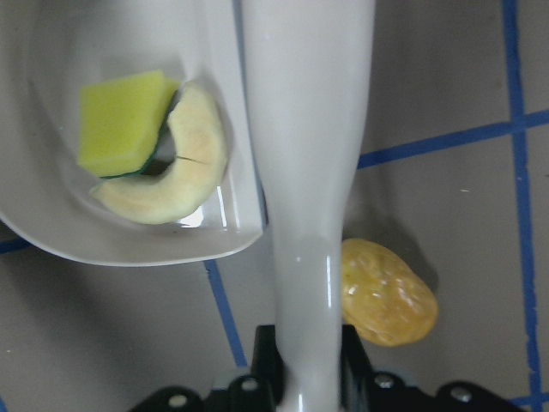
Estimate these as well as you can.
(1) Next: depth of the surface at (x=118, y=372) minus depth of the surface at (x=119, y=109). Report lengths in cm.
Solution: 10.2
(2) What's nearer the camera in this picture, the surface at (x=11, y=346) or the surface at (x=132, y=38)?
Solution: surface at (x=132, y=38)
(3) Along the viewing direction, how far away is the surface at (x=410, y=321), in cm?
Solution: 27.2
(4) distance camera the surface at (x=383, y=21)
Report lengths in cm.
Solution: 26.2
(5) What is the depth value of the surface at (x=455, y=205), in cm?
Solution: 29.4
